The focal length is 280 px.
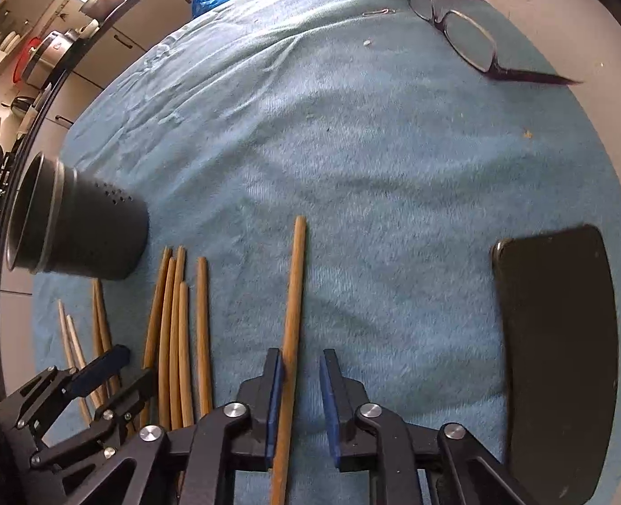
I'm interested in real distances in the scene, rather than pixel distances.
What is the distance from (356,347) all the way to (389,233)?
55 millimetres

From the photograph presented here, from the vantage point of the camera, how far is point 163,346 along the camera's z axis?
151mm

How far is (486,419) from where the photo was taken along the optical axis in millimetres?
91

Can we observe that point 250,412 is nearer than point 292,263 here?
Yes

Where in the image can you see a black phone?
[560,357]

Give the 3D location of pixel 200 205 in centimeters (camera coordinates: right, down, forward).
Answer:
(-7.1, -3.2, 16.9)

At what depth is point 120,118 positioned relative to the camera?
26.0cm

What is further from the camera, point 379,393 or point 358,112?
point 358,112

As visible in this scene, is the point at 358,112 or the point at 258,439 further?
the point at 358,112

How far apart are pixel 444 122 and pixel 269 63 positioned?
141mm

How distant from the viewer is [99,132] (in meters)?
0.280

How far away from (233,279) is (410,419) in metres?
0.117

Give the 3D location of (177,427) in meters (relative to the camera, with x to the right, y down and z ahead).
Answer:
(-0.085, 0.110, 0.135)

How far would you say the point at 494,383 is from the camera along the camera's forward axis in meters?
0.094

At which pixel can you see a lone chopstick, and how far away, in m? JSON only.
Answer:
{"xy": [295, 299], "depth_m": 0.132}

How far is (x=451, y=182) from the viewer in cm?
12.1

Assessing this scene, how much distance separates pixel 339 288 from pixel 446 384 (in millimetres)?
68

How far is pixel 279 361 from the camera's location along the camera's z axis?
108 mm

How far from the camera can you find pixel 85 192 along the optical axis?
130 millimetres
